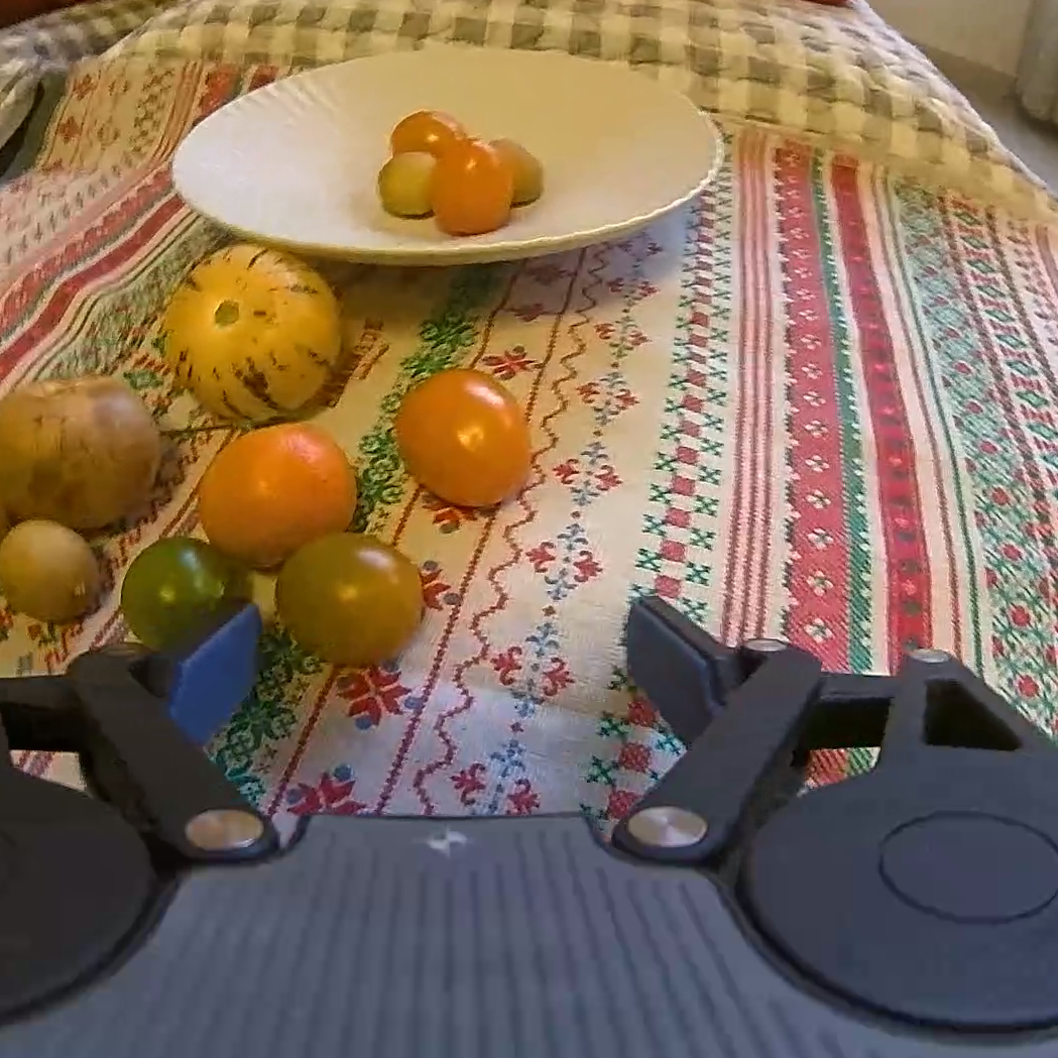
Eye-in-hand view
Prompt: If someone accidentally deleted half the image and the part of the white ribbed plate at (284, 166) vanished, which half went, right or left?
Response: Left.

Prompt: Would someone who claims the striped yellow melon lies left of the image centre be mistaken?
Response: No.

